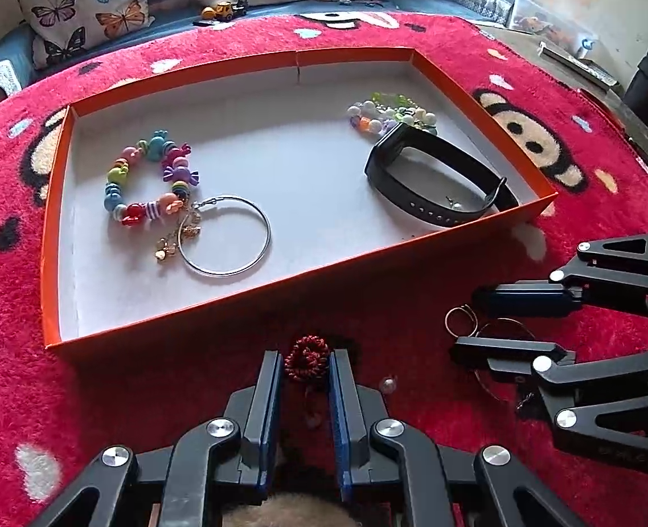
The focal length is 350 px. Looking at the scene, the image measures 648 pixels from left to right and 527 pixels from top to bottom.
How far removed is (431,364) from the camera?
15.7cm

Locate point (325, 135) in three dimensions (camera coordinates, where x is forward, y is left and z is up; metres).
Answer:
(0.229, -0.002, 0.087)

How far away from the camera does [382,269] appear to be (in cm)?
17.0

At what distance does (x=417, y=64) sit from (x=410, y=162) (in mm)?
128

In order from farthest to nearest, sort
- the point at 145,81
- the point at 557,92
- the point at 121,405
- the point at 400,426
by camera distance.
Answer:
the point at 557,92, the point at 145,81, the point at 121,405, the point at 400,426

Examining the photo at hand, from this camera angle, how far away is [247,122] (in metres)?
0.229

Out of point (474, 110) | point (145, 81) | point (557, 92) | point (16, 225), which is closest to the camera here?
point (16, 225)

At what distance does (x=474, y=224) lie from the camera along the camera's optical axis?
168 millimetres

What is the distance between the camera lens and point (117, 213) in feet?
0.549

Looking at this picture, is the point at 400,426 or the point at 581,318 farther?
the point at 581,318

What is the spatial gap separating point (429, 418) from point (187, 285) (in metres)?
0.130

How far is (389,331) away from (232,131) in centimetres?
16.6

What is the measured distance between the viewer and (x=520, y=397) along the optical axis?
0.489 feet

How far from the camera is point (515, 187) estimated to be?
0.743 feet

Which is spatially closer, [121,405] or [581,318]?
[121,405]

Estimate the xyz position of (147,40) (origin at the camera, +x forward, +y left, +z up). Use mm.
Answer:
(1014, 664, 862)

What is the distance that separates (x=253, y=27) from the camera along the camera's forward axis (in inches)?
13.27

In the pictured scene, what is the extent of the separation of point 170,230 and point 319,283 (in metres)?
0.088

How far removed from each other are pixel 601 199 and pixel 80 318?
1.301 ft

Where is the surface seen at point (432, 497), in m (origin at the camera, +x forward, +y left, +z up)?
(0.057, -0.022, -0.047)

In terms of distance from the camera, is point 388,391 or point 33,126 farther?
point 33,126

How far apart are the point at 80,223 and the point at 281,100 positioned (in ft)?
0.554

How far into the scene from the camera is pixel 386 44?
0.333 metres
